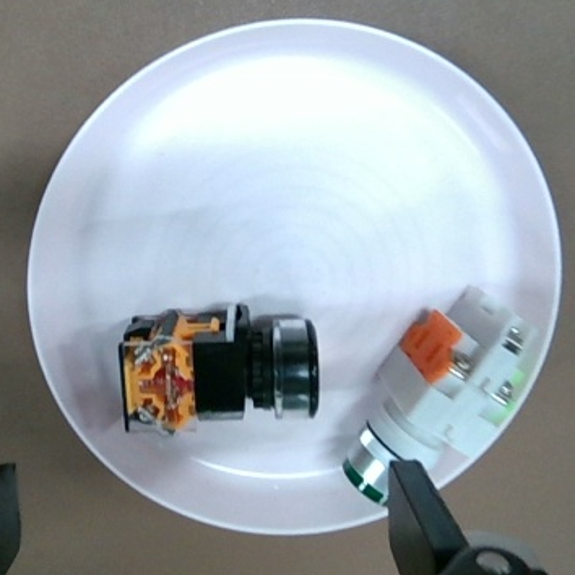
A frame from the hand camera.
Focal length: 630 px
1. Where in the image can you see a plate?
(288, 177)
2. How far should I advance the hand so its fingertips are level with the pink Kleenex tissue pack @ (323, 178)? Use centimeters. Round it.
I can't see the pink Kleenex tissue pack here.
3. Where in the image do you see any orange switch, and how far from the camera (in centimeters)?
(216, 369), 21 cm
